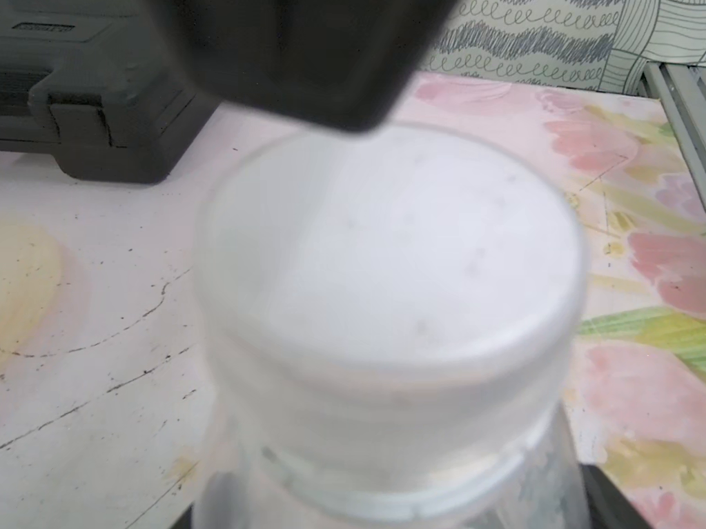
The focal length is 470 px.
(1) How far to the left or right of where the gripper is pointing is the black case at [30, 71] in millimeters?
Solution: left by 255
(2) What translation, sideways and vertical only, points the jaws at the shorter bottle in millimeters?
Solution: right by 2 and up by 59
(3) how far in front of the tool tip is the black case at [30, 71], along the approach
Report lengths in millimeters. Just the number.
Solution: 265
